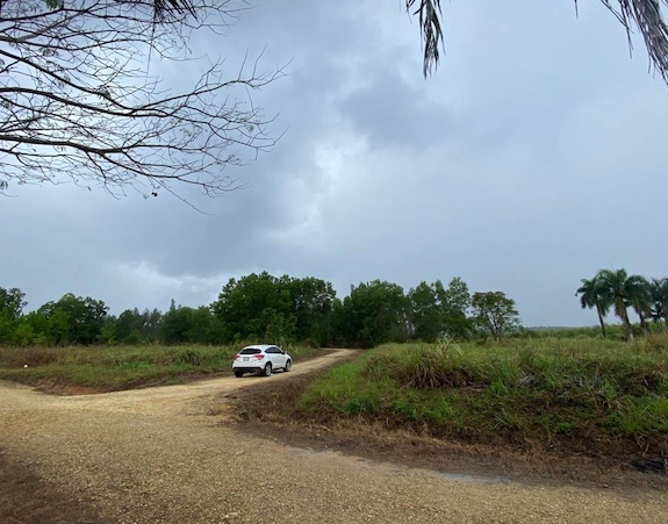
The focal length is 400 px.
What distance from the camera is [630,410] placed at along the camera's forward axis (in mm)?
6329

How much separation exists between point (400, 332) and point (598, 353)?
6276 cm

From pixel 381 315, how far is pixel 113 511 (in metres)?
68.0

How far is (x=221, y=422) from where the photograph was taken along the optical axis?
26.1 feet

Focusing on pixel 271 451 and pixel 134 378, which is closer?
pixel 271 451

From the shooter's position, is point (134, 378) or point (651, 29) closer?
point (651, 29)

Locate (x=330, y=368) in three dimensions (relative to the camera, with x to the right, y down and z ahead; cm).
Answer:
(-19, 549, 2027)

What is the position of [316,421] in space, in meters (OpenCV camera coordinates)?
(-0.35, 3.19, 7.92)

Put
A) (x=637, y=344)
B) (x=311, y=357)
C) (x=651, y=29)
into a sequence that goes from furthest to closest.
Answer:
(x=311, y=357) → (x=637, y=344) → (x=651, y=29)

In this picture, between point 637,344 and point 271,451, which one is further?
point 637,344

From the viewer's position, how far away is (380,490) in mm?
4093

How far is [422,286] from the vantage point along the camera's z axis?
7569 cm

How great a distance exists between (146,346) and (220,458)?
98.0 ft

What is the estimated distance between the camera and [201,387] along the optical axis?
45.2ft

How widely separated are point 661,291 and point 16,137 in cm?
5961

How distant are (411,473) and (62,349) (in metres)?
31.0

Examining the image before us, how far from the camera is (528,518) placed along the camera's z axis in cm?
342

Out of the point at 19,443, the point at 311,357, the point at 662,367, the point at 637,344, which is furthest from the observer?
the point at 311,357

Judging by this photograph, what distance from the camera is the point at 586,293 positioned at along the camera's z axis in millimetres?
46821

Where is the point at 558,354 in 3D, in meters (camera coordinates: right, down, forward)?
(5.12, 2.13, 9.10)

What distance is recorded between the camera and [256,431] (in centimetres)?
723

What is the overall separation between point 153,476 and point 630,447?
20.9 ft

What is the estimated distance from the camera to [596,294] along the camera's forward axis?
44978 mm
